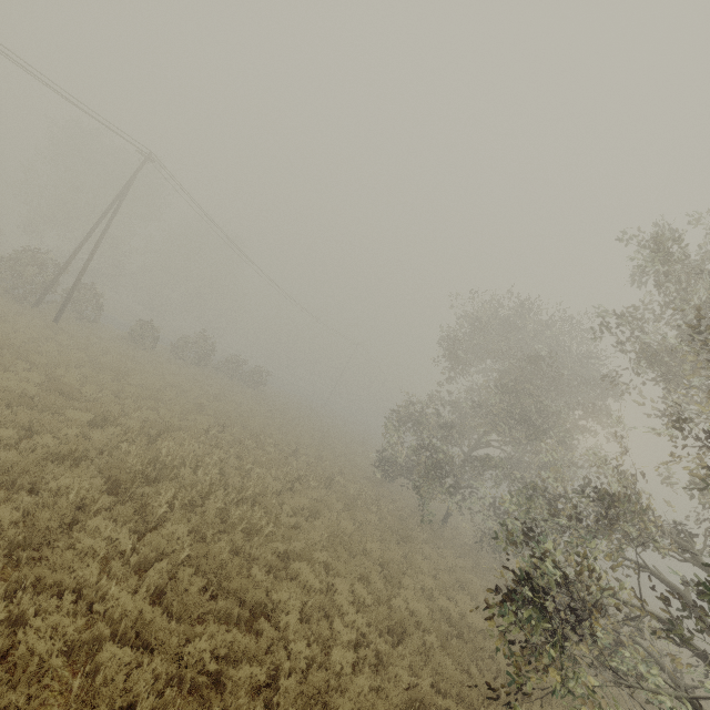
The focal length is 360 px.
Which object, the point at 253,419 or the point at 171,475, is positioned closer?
the point at 171,475

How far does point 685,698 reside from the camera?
19.7ft

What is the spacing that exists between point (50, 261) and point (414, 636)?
28679 mm

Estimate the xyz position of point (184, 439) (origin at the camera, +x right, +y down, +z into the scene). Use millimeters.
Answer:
(-6292, 3136, 13117)

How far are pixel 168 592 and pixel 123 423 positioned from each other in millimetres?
7790

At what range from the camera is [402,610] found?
31.0 ft

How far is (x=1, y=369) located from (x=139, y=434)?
4911mm

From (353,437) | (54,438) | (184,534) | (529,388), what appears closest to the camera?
(184,534)

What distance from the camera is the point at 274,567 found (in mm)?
8812

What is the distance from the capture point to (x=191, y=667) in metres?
5.34

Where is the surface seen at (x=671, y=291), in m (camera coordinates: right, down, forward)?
(7.86, -1.58, 8.81)

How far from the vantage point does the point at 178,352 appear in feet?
113

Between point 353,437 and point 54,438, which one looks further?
point 353,437

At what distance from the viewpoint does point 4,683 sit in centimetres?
395

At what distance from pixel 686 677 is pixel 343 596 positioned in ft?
64.3

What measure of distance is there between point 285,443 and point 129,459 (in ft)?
42.0

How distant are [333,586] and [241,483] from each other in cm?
442

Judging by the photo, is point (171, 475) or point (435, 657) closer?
point (435, 657)

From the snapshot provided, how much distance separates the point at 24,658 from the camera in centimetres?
416

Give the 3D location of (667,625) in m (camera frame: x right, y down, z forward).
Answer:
(5.28, 4.57, 6.01)

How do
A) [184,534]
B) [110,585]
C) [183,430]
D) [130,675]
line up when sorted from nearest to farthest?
1. [130,675]
2. [110,585]
3. [184,534]
4. [183,430]
